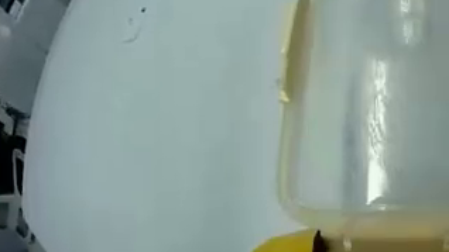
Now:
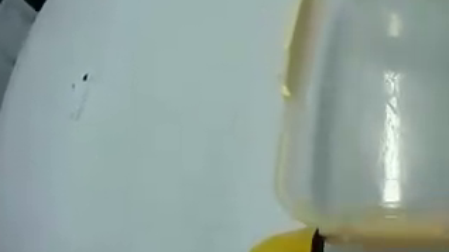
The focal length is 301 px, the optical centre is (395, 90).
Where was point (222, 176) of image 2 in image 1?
[258, 39]
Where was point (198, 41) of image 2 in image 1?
out of view
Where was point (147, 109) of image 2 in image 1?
[202, 13]
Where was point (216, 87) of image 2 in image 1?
out of view
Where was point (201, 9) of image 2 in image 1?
out of view
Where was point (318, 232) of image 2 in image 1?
on the gripper
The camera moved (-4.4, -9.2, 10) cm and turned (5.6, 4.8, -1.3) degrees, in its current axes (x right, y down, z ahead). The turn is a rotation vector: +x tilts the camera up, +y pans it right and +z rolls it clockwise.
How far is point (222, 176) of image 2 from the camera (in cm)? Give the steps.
Same point in image 1: (258, 39)
Lens distortion: too large to triangulate
Depth by eye ≈ 18.6 cm
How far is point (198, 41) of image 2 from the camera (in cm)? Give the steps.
Same point in image 1: out of view, so can't triangulate
Depth by eye ≈ 24.2 cm
